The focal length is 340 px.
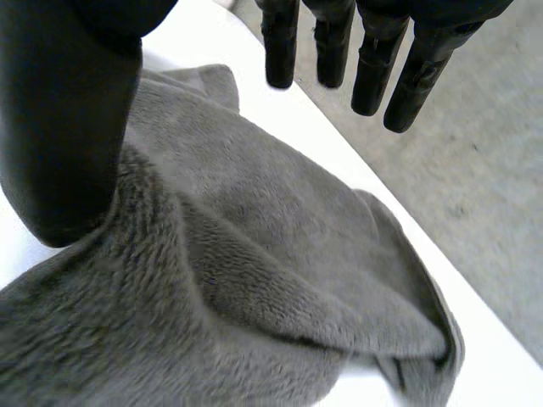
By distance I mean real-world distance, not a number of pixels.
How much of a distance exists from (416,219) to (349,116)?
26.1 cm

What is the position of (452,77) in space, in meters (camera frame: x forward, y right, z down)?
(0.611, 0.340, -0.227)

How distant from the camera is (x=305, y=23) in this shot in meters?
0.793

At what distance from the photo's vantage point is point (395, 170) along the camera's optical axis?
2.247 ft

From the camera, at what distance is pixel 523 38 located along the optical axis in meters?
0.546

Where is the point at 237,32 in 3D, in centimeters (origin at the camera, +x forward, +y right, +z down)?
(78.1, -7.4, -39.5)

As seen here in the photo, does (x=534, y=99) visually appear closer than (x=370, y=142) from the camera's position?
Yes

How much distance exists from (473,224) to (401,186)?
14.7 cm

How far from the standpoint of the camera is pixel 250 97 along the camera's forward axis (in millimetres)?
589

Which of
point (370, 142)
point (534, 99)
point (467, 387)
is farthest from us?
point (370, 142)

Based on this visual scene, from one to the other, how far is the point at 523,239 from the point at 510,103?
0.764 feet

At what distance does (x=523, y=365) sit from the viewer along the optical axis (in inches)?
20.80

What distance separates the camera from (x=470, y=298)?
57.5cm

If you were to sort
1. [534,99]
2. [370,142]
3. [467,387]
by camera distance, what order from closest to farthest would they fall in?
[467,387] < [534,99] < [370,142]

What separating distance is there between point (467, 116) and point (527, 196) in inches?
6.67

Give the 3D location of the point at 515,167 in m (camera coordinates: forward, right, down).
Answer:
(0.562, 0.419, -0.057)

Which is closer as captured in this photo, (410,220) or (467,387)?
(467,387)

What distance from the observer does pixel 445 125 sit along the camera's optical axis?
2.047 feet

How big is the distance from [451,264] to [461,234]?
60mm

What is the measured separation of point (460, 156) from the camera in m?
0.611

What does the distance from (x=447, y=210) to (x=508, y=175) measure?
0.376 feet

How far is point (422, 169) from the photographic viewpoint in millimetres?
653

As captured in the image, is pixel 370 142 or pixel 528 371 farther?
pixel 370 142
